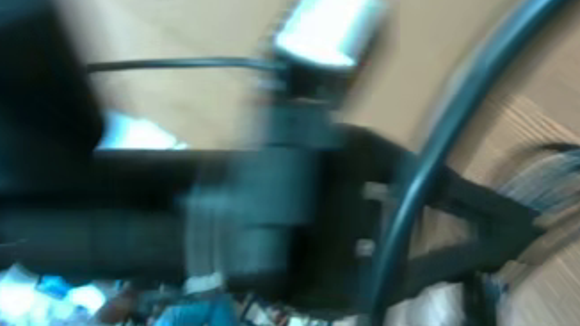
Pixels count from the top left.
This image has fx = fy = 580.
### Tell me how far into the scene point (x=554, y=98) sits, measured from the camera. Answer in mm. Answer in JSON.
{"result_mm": 630}

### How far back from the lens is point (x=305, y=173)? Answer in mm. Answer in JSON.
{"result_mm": 196}

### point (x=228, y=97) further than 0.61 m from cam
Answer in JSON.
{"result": true}

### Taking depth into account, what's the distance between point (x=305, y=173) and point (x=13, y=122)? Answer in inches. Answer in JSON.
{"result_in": 3.5}

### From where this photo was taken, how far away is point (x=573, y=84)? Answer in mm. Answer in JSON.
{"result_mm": 608}

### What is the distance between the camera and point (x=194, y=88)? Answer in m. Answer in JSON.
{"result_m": 0.955}

